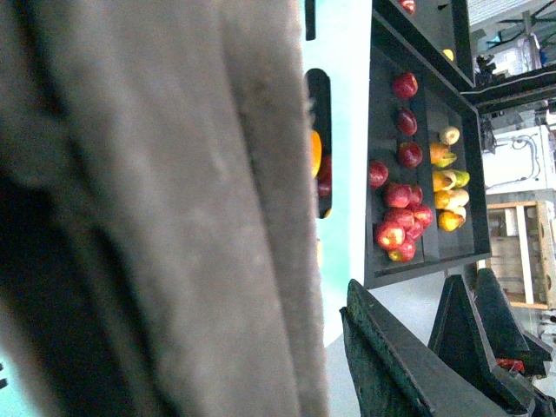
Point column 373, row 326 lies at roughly 78 millimetres from the camera.
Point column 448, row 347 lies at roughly 217 millimetres from the camera.
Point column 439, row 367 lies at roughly 66 millimetres from the camera.
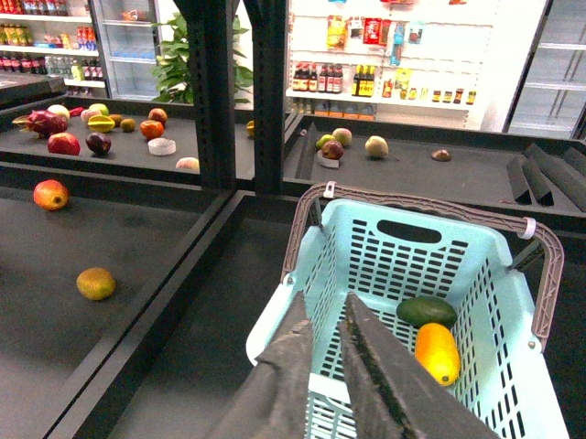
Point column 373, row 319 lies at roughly 86 millimetres from the camera.
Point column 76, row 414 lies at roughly 435 millimetres from the camera.
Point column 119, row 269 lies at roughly 773 millimetres from the camera.
